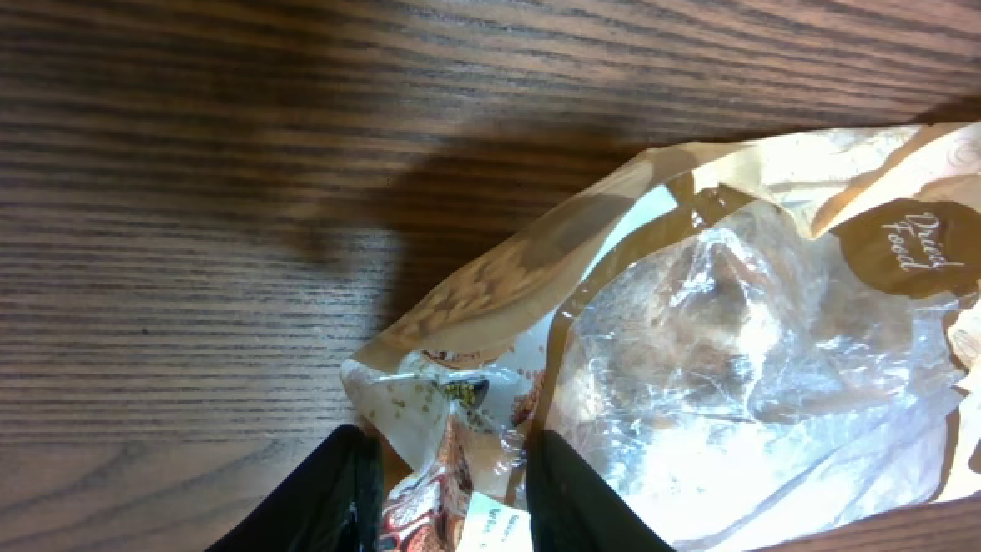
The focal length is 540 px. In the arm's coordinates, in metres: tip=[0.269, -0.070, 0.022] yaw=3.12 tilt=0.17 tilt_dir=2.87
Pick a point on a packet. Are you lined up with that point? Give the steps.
Packet: at (719, 322)
Going straight down, the gripper lands at: (443, 455)
Error right in the picture ≈ 0.059 m
Error up in the picture ≈ 0.012 m
Picture right, in the arm's axes = (cos(yaw), sin(yaw)) = (cos(3.12), sin(3.12)) = (-1.000, 0.022)
Picture up, in the arm's axes = (-sin(yaw), cos(yaw)) = (-0.022, -1.000)
Move = error right * picture right + error up * picture up = 0.059 * (-1.000, 0.022) + 0.012 * (-0.022, -1.000) = (-0.059, -0.011) m
New position = tip + move = (0.269, -0.070) + (-0.059, -0.011) = (0.210, -0.081) m
Length of the move = sqrt((-0.059)^2 + (-0.011)^2) = 0.060 m
Lined up (within 0.02 m)? 0.060 >= 0.02, so no
